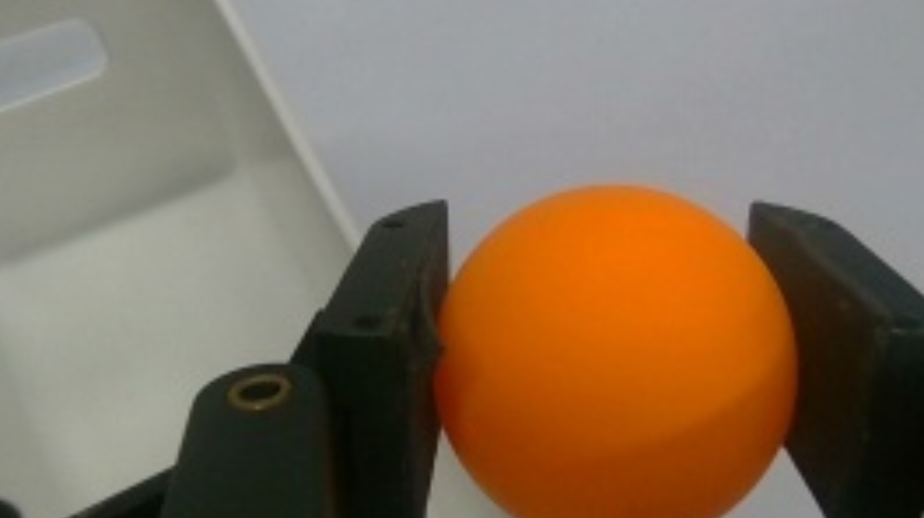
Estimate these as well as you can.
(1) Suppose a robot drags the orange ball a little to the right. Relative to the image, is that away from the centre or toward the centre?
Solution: away from the centre
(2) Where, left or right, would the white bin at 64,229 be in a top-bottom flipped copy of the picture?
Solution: left
